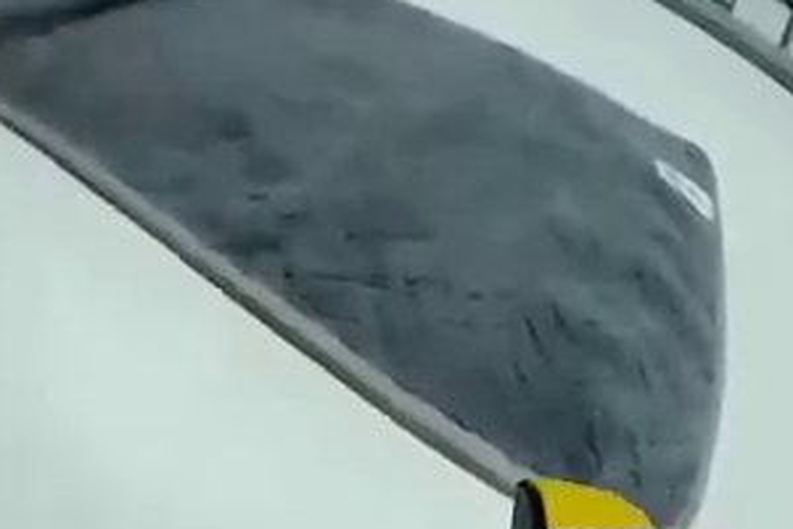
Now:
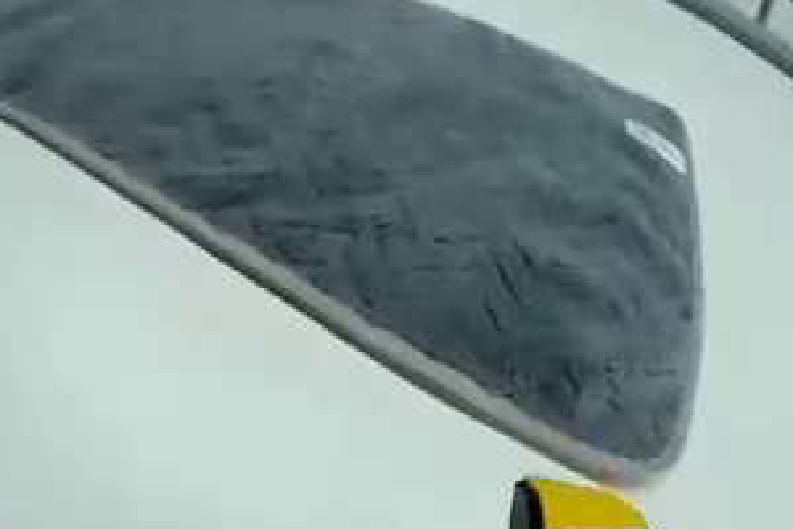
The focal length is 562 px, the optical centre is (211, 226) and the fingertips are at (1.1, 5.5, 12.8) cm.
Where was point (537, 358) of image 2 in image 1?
[562, 425]
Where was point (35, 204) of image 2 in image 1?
[53, 233]
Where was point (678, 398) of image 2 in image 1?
[696, 467]
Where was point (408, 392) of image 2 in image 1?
[432, 459]
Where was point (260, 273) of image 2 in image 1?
[287, 327]
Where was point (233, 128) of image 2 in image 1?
[263, 159]
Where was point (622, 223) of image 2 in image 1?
[650, 277]
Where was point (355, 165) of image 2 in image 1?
[385, 203]
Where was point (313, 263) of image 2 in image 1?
[345, 319]
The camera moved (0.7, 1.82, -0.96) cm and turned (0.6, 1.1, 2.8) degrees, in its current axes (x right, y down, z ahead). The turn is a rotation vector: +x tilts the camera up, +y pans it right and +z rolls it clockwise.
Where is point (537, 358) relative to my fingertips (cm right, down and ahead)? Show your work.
In image 1: (562, 425)
Lens distortion: too large to triangulate
Depth ≈ 17.2 cm
Right of the camera ≈ 11.6 cm
Down from the camera ≈ 4.7 cm
Offset = (right, down, depth) - fingertips = (11.6, 4.7, 17.2) - (1.1, 5.5, 12.8) = (10.5, -0.8, 4.4) cm
Between the fingers? no
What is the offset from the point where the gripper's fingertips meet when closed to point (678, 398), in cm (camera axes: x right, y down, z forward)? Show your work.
In image 1: (696, 467)
Lens distortion: too large to triangulate
Depth ≈ 15.6 cm
Right of the camera ≈ 18.4 cm
Down from the camera ≈ 6.8 cm
Offset = (right, down, depth) - fingertips = (18.4, 6.8, 15.6) - (1.1, 5.5, 12.8) = (17.3, 1.3, 2.8) cm
Between the fingers? no
